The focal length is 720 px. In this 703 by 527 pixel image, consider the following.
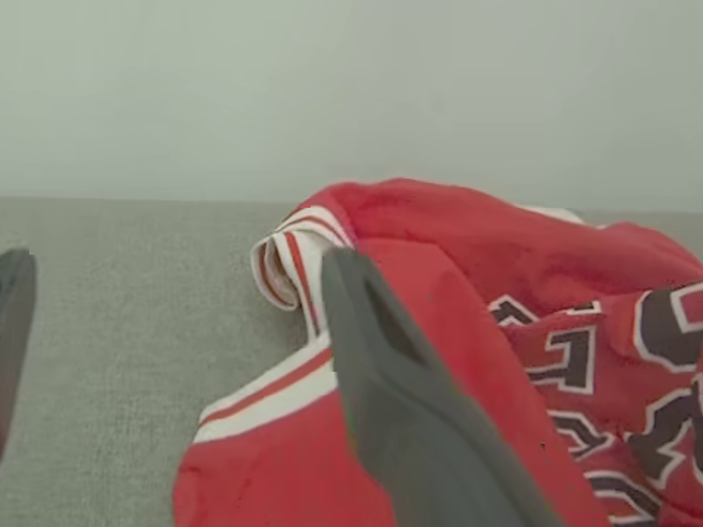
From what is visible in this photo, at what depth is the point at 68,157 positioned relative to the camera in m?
0.554

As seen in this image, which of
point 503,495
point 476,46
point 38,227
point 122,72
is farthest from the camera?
point 476,46

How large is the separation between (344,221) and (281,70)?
31.0 centimetres

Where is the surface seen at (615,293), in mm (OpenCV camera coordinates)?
(102, 12, 312)

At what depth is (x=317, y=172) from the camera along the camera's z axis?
24.20 inches

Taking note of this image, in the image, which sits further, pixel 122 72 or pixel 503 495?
pixel 122 72

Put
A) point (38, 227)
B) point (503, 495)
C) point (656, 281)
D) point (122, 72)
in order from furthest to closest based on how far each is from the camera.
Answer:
point (122, 72)
point (38, 227)
point (656, 281)
point (503, 495)

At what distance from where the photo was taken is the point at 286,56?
56.5 centimetres

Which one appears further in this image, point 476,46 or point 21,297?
point 476,46

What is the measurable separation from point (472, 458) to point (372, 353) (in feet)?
0.059

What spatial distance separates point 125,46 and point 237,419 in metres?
0.393

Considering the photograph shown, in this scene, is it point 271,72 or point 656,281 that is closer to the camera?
point 656,281

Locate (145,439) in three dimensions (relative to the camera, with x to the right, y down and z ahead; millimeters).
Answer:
(-72, 63, 242)

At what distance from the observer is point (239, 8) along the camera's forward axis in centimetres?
53.8

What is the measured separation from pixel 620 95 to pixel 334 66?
24.5 centimetres

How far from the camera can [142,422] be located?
24.9 cm

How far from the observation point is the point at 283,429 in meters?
0.226

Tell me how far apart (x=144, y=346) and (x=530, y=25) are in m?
0.451

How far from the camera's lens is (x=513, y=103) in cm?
63.2

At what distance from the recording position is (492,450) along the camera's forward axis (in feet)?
0.256

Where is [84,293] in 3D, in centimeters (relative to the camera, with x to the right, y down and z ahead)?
(-12.4, 1.5, 31.2)

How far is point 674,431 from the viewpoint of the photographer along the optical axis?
0.249 metres

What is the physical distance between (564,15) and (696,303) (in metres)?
0.404
